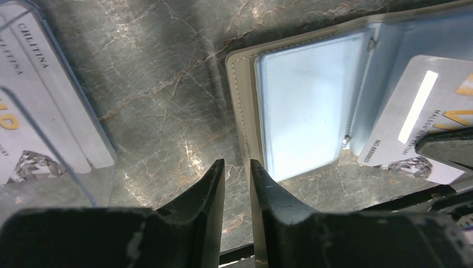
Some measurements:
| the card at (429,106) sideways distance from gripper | Right: 0.092 m |
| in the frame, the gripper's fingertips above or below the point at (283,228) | Above |
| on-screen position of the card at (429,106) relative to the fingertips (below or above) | Above |
